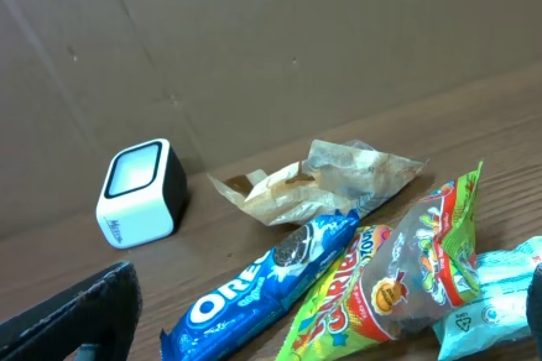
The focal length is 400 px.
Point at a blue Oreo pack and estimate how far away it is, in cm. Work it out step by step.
Location: (234, 312)
Edges: (247, 267), (281, 316)
Span in pixels = sqrt((281 - 247)**2 + (316 - 267)**2) = 60 px
Physical span ~ 5.1 cm
Depth = focal length * physical span / span in pixels = 400 * 5.1 / 60 = 34.0 cm
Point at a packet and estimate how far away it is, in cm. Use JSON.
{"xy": [397, 284], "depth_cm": 24.8}
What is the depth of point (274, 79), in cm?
61.2
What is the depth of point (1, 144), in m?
0.607
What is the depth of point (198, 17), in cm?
56.2
